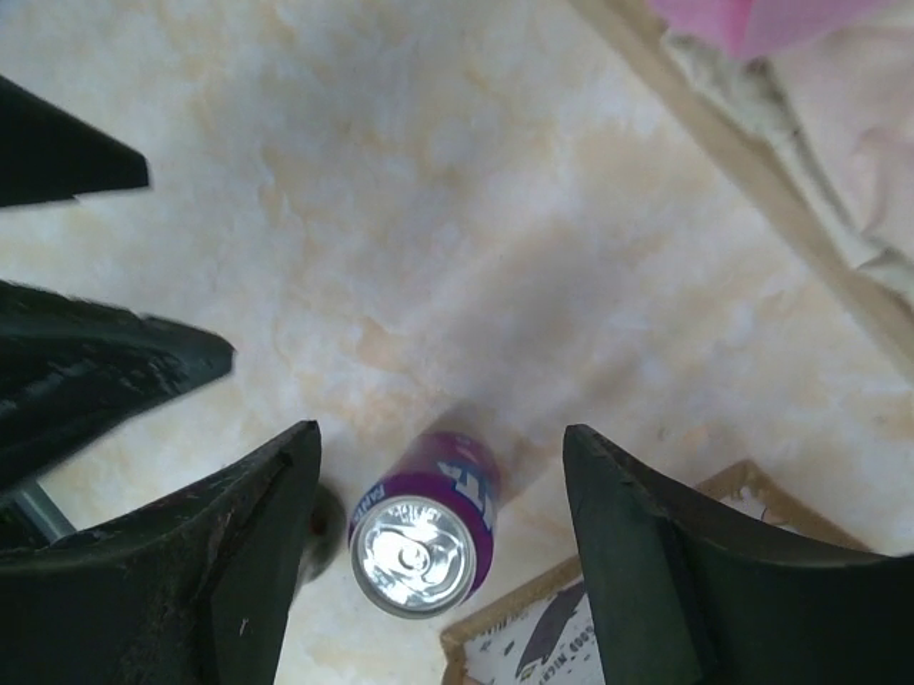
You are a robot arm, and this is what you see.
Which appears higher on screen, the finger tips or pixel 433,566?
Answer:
The finger tips.
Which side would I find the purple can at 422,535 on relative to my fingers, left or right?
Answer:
Left.
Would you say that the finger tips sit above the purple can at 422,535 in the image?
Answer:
Yes.
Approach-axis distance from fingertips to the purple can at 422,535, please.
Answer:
0.9 centimeters.
